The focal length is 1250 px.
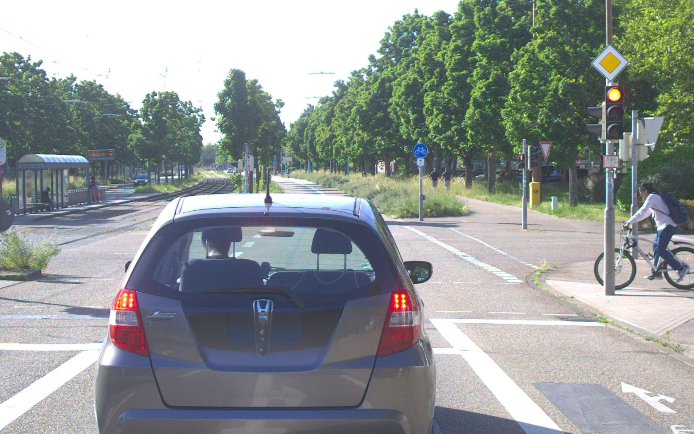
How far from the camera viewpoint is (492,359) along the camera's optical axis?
464 inches

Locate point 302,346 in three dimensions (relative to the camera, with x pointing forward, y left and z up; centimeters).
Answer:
(577, 20, -60)

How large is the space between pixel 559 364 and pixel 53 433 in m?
5.27

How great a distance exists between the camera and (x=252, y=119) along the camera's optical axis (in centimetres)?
5635

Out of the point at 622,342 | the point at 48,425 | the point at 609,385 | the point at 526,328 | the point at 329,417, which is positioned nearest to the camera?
the point at 329,417

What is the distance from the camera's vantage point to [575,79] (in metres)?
51.4

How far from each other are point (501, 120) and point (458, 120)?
11065mm

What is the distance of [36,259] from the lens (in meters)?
22.7

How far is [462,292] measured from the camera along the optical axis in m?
19.8

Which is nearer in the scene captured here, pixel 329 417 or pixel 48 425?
pixel 329 417

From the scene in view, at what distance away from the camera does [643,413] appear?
8.98 metres

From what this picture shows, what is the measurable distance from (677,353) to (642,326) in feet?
8.63

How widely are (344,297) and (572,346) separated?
6822 millimetres

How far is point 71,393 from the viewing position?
951 centimetres

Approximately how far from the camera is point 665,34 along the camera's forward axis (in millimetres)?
57722

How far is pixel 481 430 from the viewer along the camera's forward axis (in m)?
8.25

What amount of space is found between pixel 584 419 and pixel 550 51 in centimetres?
4817

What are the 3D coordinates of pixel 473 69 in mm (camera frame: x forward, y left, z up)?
(76186, -7750, 8938)

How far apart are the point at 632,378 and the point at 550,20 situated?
46689 millimetres

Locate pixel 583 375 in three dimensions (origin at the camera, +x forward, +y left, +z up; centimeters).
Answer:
(1086, -206, -137)

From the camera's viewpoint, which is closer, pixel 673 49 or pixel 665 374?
pixel 665 374

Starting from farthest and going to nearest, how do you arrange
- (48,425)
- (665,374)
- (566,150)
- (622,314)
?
(566,150), (622,314), (665,374), (48,425)

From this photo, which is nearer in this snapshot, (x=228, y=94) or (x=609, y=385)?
(x=609, y=385)
